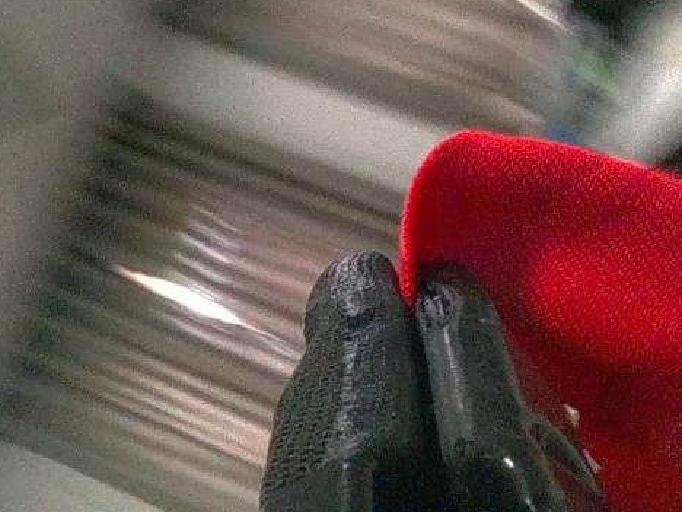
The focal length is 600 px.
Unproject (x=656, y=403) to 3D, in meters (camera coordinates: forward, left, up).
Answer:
(0.101, -0.055, -0.026)

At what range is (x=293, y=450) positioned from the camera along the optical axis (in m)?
0.061

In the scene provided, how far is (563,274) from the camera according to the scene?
95mm

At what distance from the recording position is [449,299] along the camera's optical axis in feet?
0.249

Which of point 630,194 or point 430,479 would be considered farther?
point 630,194

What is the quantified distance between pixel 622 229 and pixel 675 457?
0.042m

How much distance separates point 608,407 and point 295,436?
0.066 m

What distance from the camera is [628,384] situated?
0.333 ft

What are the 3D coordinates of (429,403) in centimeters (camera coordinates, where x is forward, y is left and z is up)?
(6.4, -1.0, -1.6)

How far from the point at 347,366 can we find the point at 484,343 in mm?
17

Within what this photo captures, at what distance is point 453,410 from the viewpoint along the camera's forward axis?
0.061 meters

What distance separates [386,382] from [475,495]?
14 mm

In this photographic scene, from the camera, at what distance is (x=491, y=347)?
0.068 meters

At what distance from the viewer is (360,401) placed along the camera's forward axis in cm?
6.2

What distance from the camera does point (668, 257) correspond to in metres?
0.090

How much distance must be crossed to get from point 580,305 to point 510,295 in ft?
0.038

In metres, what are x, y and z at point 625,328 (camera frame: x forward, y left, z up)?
(0.097, -0.048, -0.012)

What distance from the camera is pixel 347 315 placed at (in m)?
0.072

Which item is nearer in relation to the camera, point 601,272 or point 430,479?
point 430,479

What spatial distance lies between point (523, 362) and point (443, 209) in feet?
0.089
